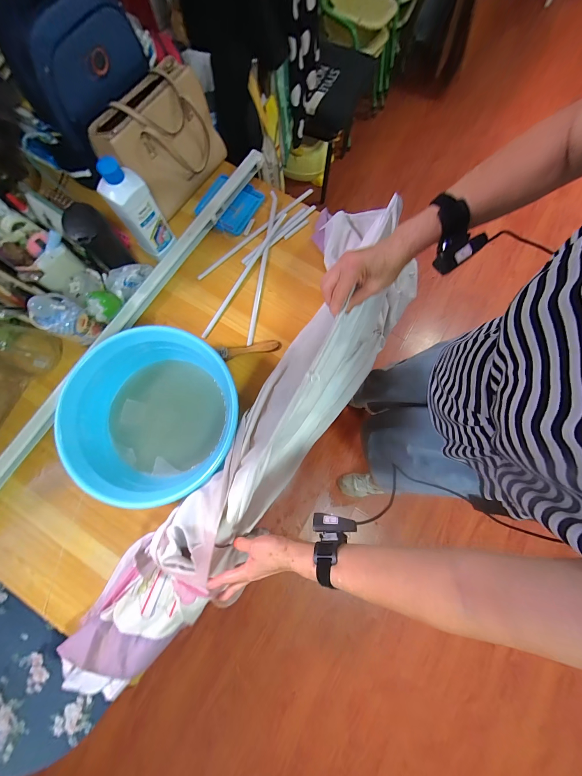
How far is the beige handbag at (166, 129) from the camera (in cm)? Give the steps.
Endpoints: (184, 64), (97, 157)
Real size: about 32.3 cm
Size in the image = sqrt((184 - 97)^2 + (157 - 64)^2) = 127 px
Focal length: about 280 px
Distance from the camera = focal length * real size / size in the image = 280 * 32.3 / 127 = 71.2 cm
